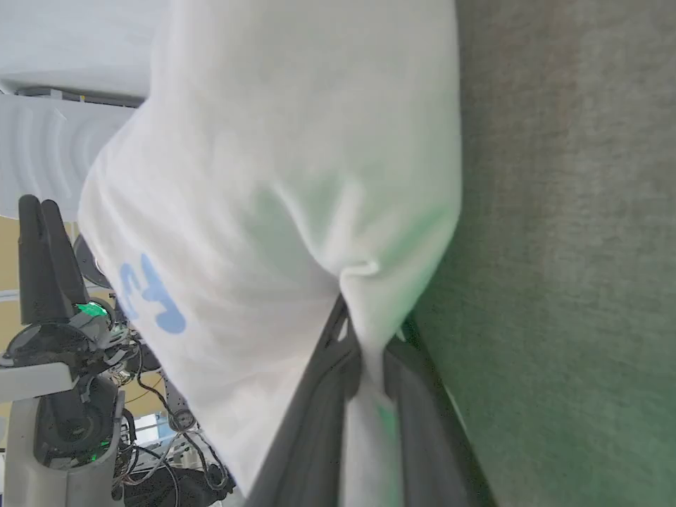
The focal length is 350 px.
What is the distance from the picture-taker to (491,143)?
7.9 cm

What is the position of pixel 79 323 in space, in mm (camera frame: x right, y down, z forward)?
(-186, 51, 264)

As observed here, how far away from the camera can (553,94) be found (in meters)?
0.066

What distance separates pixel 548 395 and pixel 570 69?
0.071m

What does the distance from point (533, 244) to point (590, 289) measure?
1.5cm

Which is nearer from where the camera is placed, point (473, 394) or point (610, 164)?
point (610, 164)

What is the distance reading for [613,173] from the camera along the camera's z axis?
0.059 metres

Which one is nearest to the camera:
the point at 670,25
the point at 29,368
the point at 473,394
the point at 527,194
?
the point at 670,25

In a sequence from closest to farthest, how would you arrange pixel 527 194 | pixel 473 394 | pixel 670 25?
pixel 670 25, pixel 527 194, pixel 473 394

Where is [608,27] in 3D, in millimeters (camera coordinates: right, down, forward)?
(49, -41, 56)

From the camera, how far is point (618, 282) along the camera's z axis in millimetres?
61

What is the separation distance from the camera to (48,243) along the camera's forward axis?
0.254 meters

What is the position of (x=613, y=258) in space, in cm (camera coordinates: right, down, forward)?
(5.3, 0.1, 6.1)

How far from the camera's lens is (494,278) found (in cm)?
8.5

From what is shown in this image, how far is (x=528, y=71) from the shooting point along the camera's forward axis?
0.070m

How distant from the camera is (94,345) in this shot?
0.276 metres

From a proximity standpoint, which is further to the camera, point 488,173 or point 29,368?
point 29,368

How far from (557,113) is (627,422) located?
6.4 cm

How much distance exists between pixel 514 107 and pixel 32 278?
307 millimetres

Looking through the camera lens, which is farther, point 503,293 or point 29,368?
point 29,368

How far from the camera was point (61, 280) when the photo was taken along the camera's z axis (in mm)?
257
